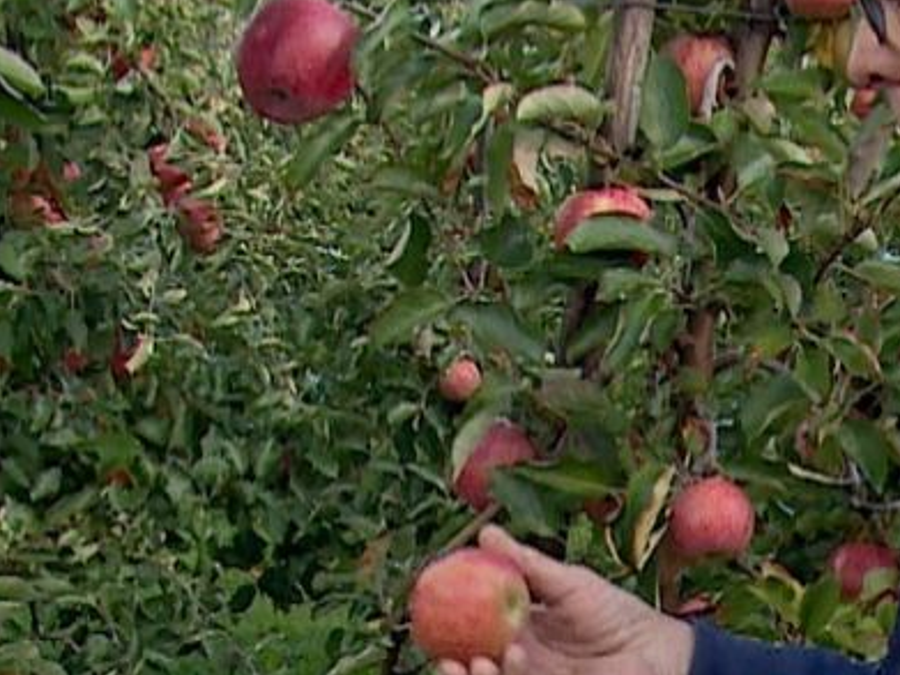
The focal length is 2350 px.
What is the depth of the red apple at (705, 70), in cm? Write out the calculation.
Opposite edges: (701, 34), (701, 117)
Actual size: about 7.6 cm
Apparent size = 117 - 34 = 83 px
Depth = focal length * actual size / apparent size = 2350 * 7.6 / 83 = 215.2 cm
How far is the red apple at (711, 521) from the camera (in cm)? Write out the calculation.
Opposite edges: (668, 517), (756, 517)
Actual size: about 7.7 cm
Apparent size = 756 - 668 = 88 px
Depth = focal length * actual size / apparent size = 2350 * 7.7 / 88 = 205.6 cm
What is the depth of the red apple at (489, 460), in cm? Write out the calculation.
Opposite edges: (523, 427), (458, 496)
Actual size: about 8.5 cm
Apparent size = sqrt((523 - 458)^2 + (496 - 427)^2) = 95 px
Depth = focal length * actual size / apparent size = 2350 * 8.5 / 95 = 210.3 cm
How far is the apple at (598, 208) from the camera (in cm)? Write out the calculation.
Opposite edges: (552, 230), (650, 204)
Actual size: about 8.7 cm
Apparent size = sqrt((650 - 552)^2 + (230 - 204)^2) = 101 px
Depth = focal length * actual size / apparent size = 2350 * 8.7 / 101 = 202.4 cm
